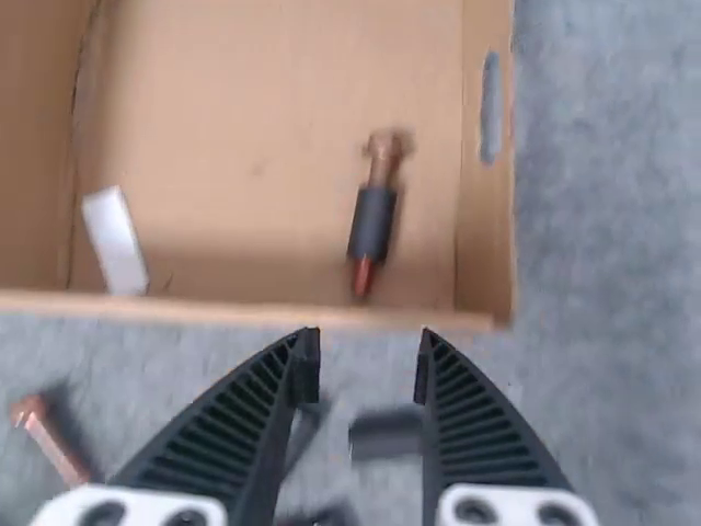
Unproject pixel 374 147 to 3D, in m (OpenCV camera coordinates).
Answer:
(0.006, -0.054, 0.232)

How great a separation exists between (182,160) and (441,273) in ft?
0.444

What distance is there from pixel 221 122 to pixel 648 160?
0.680 feet

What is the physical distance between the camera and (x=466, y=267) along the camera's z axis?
21.9 cm

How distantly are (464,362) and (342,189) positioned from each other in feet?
0.462

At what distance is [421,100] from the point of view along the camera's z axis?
24.1 centimetres

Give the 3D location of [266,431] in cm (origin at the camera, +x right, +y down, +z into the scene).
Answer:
(-1.8, 3.2, 9.4)

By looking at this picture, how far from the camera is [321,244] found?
0.233 metres

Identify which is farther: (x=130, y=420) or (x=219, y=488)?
(x=130, y=420)

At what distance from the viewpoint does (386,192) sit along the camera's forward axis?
0.221m

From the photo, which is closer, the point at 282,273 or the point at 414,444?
the point at 414,444

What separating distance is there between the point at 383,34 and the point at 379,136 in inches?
2.11

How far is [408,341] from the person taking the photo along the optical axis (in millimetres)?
231

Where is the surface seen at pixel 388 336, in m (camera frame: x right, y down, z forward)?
(0.013, 0.035, 0.231)

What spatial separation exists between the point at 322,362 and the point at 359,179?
0.089 meters

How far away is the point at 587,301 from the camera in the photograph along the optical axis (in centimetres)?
23.2

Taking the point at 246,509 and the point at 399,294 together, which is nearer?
the point at 246,509

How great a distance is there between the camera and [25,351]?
0.231m

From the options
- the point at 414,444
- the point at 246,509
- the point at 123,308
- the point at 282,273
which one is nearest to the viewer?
the point at 246,509

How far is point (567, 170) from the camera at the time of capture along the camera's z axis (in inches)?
9.42

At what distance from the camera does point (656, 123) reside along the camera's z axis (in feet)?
0.793

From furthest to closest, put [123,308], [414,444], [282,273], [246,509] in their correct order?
[282,273] > [414,444] > [123,308] > [246,509]

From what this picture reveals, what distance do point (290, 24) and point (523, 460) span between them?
0.752ft
